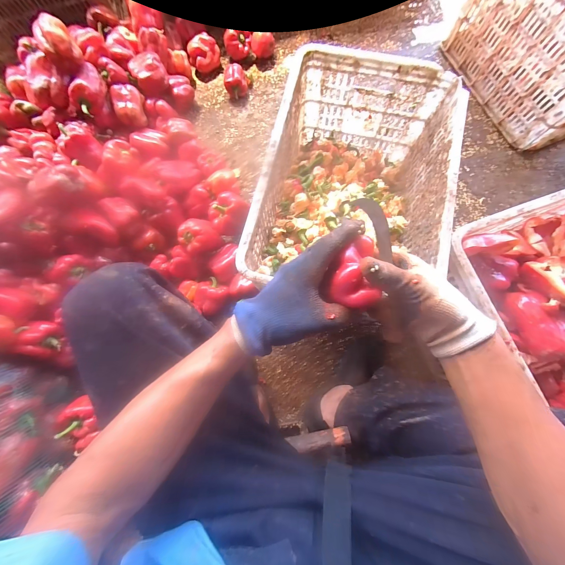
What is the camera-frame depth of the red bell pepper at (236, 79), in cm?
85.2
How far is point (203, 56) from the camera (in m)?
0.826
